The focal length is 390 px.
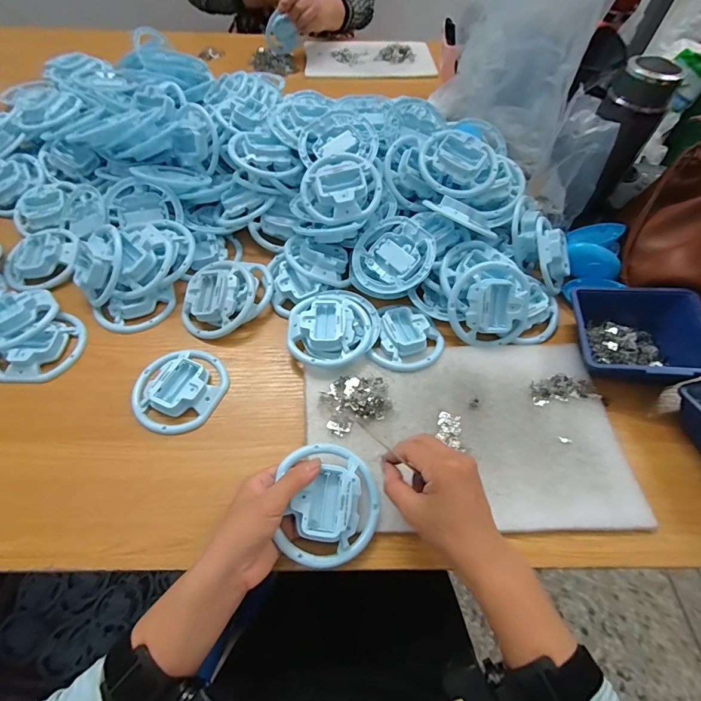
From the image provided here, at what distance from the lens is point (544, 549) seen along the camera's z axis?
14.59 inches

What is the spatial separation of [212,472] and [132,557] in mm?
97

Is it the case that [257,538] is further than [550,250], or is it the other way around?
[550,250]

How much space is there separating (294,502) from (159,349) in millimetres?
267

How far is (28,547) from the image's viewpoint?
1.162ft

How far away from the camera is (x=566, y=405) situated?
44.2 cm

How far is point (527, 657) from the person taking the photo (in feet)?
0.84

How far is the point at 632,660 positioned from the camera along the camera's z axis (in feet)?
2.82

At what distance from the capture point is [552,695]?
24.2 cm

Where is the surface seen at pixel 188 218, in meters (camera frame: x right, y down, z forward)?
(-0.233, -0.190, 0.563)

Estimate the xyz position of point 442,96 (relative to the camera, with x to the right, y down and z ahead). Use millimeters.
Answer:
(150, -415, 638)

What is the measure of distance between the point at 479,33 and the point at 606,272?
1.257 feet

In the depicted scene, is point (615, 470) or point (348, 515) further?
point (615, 470)

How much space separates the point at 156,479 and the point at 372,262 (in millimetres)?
352

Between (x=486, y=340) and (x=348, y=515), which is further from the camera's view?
(x=486, y=340)

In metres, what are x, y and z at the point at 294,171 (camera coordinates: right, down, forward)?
(-0.078, -0.249, 0.544)

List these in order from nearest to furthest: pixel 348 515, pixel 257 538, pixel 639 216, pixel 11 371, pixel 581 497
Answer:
1. pixel 257 538
2. pixel 348 515
3. pixel 581 497
4. pixel 11 371
5. pixel 639 216

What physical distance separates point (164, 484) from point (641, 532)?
1.543 ft

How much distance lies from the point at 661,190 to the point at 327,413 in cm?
50.4

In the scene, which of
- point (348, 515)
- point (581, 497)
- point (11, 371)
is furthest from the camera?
point (11, 371)

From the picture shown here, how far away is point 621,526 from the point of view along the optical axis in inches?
14.66

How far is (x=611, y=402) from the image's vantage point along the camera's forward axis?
0.45m

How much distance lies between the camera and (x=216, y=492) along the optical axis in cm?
39.0
